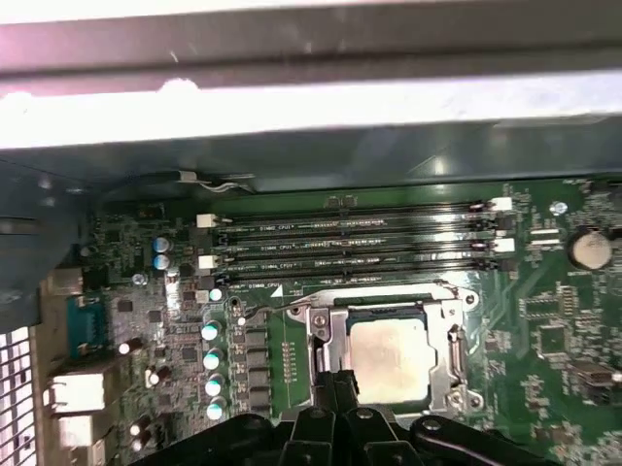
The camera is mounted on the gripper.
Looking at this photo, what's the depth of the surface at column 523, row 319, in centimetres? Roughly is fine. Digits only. 21
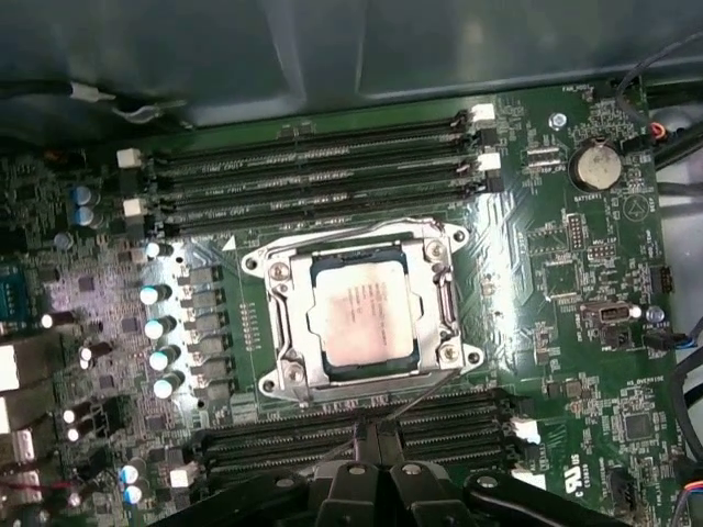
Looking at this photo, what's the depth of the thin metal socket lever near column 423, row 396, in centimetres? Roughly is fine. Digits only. 20
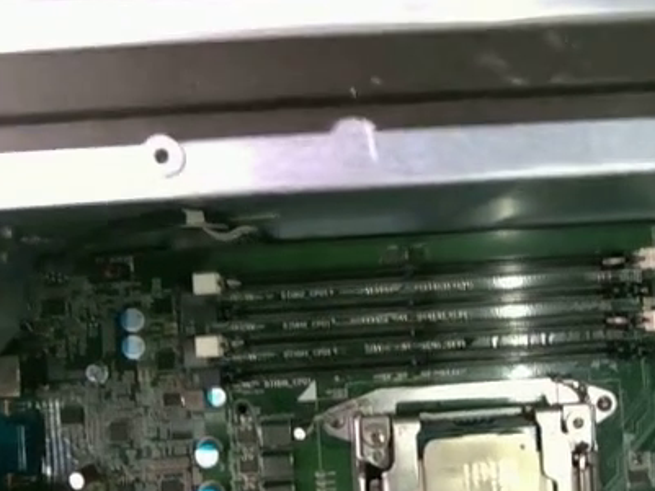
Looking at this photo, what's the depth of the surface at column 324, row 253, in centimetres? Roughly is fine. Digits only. 23
